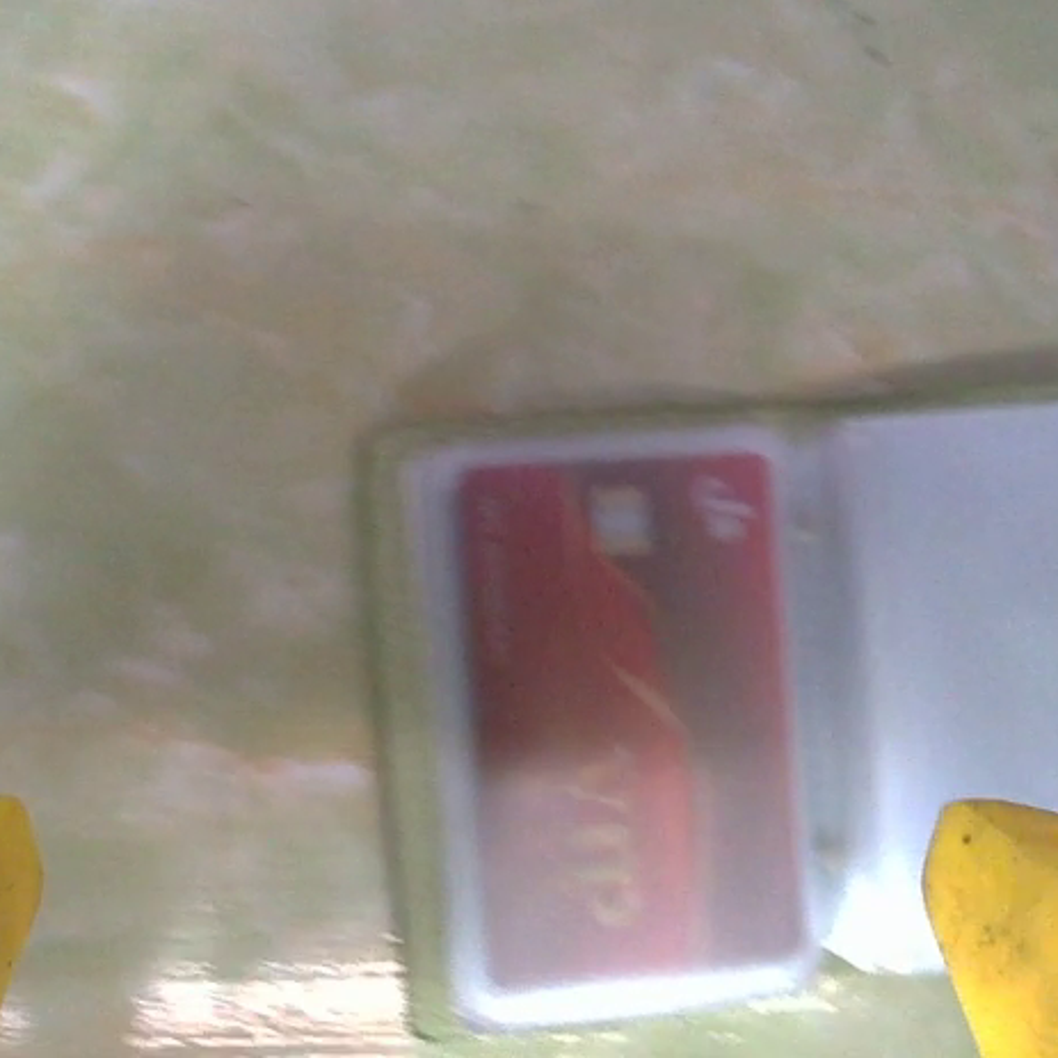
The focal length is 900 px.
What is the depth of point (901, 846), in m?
0.16
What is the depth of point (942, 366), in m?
0.17
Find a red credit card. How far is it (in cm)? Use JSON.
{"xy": [622, 636], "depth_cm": 15.1}
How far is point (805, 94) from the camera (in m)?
0.17
